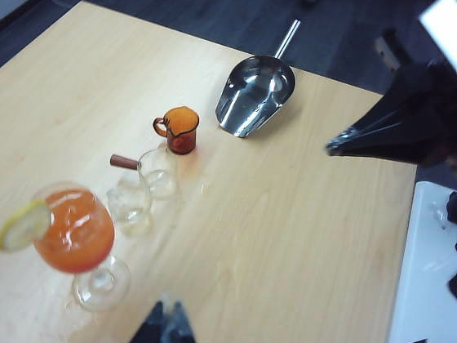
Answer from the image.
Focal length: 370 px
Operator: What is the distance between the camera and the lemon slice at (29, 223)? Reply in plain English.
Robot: Close to 32.8 cm.
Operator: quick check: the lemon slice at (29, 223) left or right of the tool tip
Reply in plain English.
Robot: My answer: left.
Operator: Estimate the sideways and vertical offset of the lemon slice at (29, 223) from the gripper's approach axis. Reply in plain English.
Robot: Go 14.5 cm to the left and 12.1 cm down.
